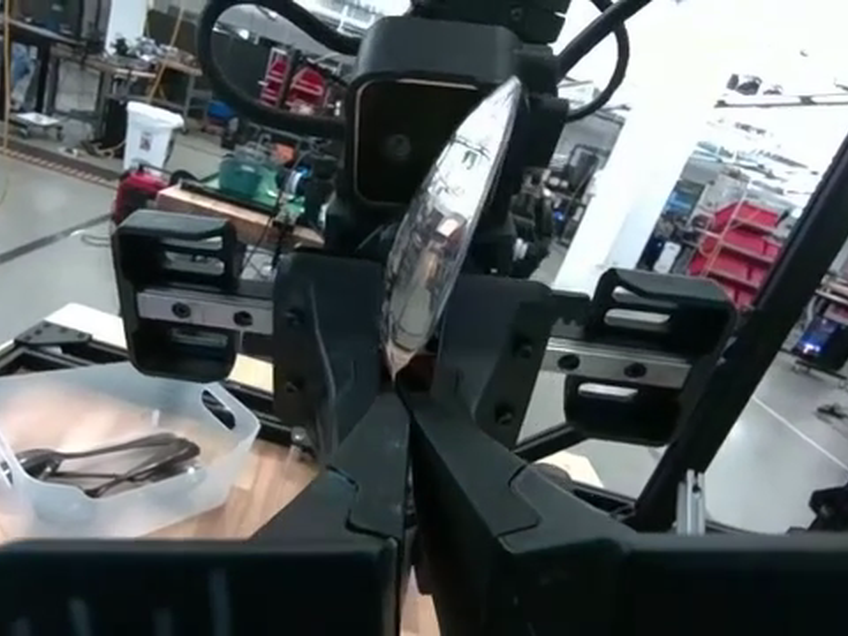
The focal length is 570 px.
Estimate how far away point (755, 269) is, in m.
4.913
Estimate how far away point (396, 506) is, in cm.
6.4
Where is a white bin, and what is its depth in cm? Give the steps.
Position in the image: (151, 122)
Opposite edges: (127, 134), (173, 138)
Size in the image = √((173 − 127)² + (138 − 134)²) = 46 px
Actual size ≈ 37.1 cm
Depth = focal length × actual size ÷ size in the image = 570 × 37.1 ÷ 46 = 459.7 cm
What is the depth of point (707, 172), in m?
4.890
